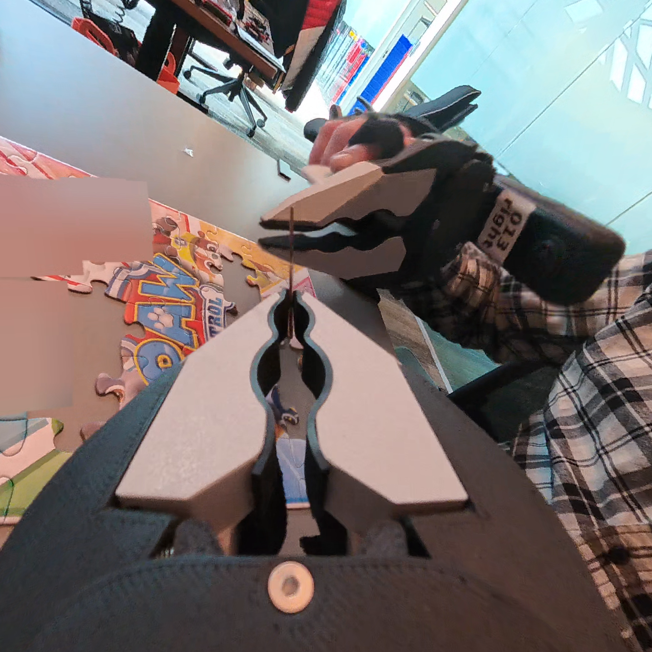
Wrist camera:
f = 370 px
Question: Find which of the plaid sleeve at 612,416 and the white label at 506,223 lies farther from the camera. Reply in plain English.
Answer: It would be the plaid sleeve.

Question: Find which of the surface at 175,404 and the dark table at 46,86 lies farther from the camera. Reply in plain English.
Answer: It would be the dark table at 46,86.

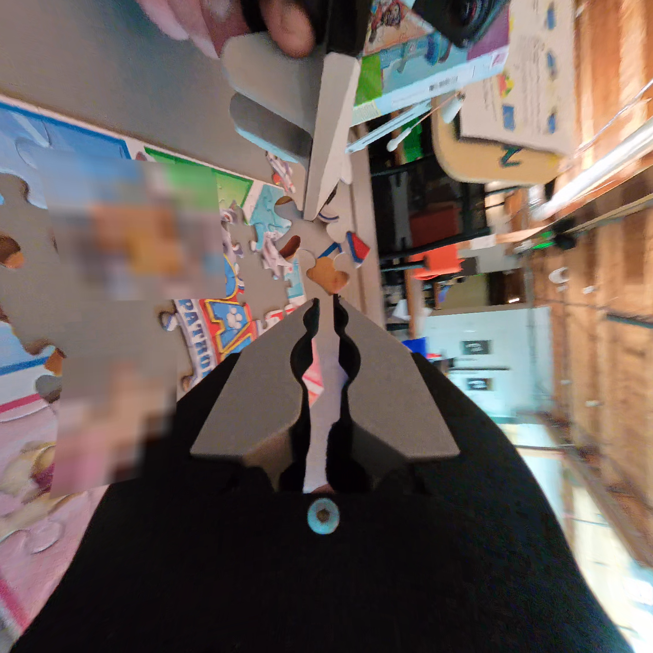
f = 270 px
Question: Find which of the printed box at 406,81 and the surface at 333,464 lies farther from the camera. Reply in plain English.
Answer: It would be the surface at 333,464.

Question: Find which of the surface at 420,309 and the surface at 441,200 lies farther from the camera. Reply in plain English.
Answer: It would be the surface at 420,309.

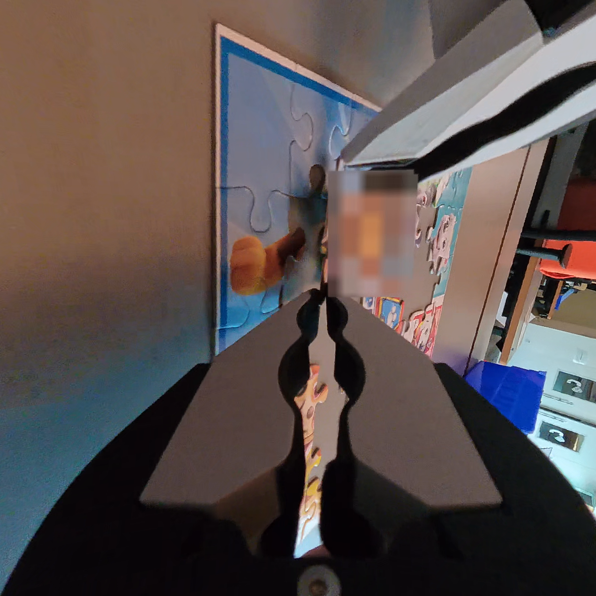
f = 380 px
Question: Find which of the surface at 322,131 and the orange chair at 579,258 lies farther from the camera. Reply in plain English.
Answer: It would be the orange chair at 579,258.

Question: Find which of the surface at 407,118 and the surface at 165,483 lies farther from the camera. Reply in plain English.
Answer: It would be the surface at 407,118.

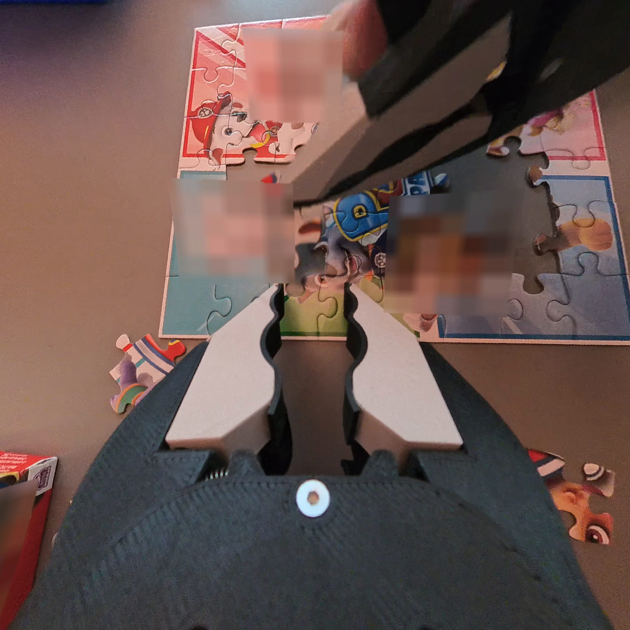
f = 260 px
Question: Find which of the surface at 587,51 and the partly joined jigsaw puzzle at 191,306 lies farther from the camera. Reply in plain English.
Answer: It would be the partly joined jigsaw puzzle at 191,306.

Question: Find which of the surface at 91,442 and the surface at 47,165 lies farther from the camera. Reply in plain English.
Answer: It would be the surface at 47,165.

